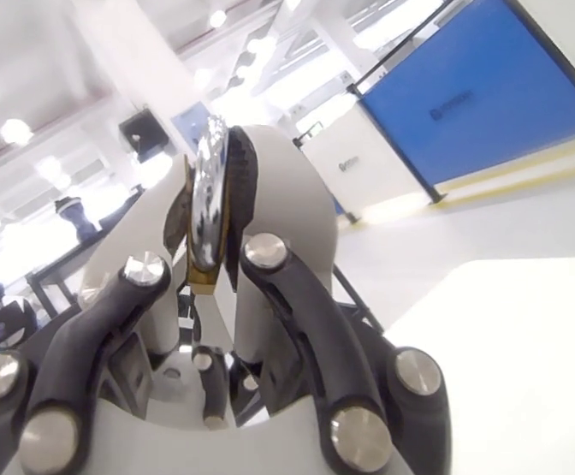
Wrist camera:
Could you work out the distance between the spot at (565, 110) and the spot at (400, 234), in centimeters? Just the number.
130.6

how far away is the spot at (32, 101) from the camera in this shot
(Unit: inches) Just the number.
173.2

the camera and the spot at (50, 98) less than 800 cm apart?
yep

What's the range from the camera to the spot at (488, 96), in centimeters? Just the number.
240.0

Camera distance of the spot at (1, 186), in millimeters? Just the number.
5399

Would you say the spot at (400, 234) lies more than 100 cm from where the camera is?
yep

